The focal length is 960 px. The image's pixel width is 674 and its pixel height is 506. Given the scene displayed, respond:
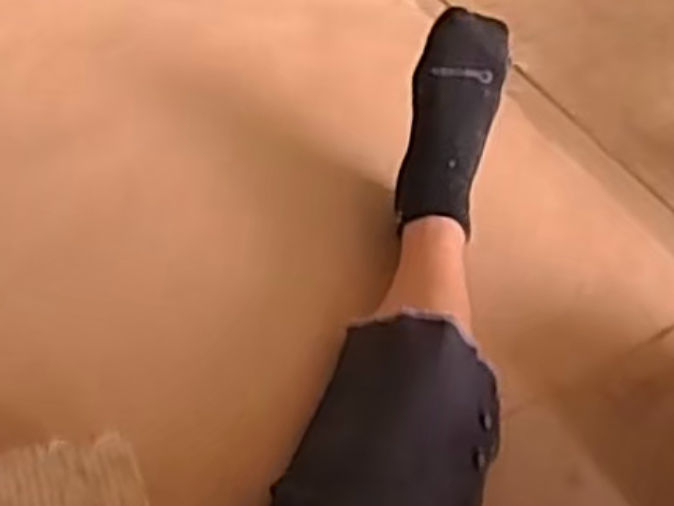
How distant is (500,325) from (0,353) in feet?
1.44

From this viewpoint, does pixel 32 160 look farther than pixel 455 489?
Yes

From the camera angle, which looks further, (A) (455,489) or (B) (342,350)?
(B) (342,350)

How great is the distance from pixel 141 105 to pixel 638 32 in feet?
1.89

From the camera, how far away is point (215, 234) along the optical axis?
90.2cm

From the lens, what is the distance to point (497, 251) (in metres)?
0.92

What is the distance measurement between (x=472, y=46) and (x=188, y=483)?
0.43 m

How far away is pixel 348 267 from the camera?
34.97 inches

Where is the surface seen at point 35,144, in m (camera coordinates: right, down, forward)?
(-0.286, -0.102, 0.906)

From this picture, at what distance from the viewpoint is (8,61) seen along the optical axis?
95.1 centimetres

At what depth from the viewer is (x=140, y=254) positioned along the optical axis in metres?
0.88

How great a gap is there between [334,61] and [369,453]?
0.48 m

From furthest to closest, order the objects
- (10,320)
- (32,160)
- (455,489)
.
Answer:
1. (32,160)
2. (10,320)
3. (455,489)

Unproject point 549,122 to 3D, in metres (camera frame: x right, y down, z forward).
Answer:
(0.213, -0.129, 1.035)

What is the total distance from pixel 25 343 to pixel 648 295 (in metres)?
0.56

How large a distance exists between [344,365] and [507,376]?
0.16 m

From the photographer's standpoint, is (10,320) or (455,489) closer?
(455,489)

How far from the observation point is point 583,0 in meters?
1.18

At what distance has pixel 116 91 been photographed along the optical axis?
96.0 centimetres

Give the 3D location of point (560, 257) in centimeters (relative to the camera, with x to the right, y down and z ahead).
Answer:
(20.6, 0.7, 93.2)

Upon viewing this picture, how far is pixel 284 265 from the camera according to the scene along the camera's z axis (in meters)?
0.89

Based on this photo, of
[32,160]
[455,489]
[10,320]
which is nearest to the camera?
[455,489]

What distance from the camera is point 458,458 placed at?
2.308 ft
